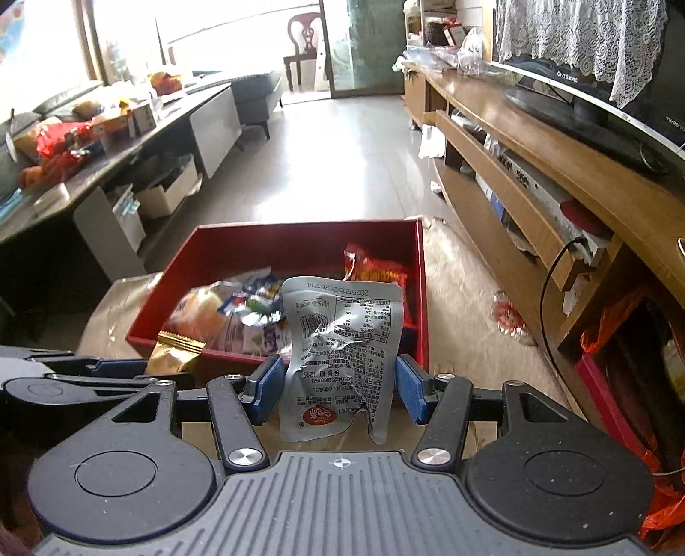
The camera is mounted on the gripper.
The depth of the spot at pixel <256, 332> is 0.294 m.
Given the spot at pixel <332, 163> and the spot at pixel <452, 362>, the farther one from the lens is the spot at pixel <332, 163>.
The spot at pixel <218, 59> has a depth from the camera of 2.584 m.
As far as I can tell, the spot at pixel <552, 242> is 0.353 m from the camera.
The depth of the spot at pixel <251, 38> exceeds that of the spot at pixel <422, 322> by 2.255 m.
The 3D distance between the spot at pixel <422, 322> and the spot at pixel <256, 332> comes to 0.154 m.
